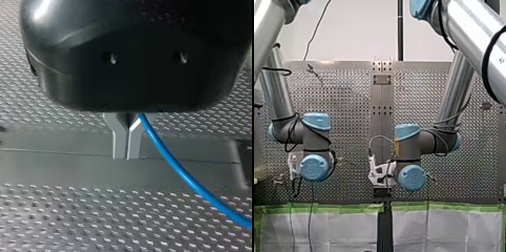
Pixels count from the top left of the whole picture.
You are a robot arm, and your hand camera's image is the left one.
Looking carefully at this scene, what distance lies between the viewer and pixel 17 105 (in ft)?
1.97

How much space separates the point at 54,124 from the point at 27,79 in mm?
141

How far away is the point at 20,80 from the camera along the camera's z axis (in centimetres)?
64.9

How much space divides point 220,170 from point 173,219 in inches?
4.93

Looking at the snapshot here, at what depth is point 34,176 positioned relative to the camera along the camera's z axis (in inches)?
19.61

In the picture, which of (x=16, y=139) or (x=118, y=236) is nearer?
(x=118, y=236)

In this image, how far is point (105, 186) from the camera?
500 millimetres

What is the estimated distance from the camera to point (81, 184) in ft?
1.63

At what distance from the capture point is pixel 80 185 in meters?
0.50

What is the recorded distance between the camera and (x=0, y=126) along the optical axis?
0.56 meters

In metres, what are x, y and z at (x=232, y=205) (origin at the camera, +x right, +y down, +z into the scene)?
(0.163, 0.122, 0.502)

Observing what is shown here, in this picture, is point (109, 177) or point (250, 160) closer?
point (109, 177)

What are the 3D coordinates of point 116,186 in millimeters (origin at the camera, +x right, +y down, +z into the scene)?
(-16, 96, 502)

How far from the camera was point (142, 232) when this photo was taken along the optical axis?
0.46 m

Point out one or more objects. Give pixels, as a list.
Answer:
- blue cable (192, 184)

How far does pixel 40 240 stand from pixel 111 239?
0.10m

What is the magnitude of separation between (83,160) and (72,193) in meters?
0.07

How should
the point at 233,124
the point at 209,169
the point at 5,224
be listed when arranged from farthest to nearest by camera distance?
the point at 233,124 > the point at 209,169 > the point at 5,224
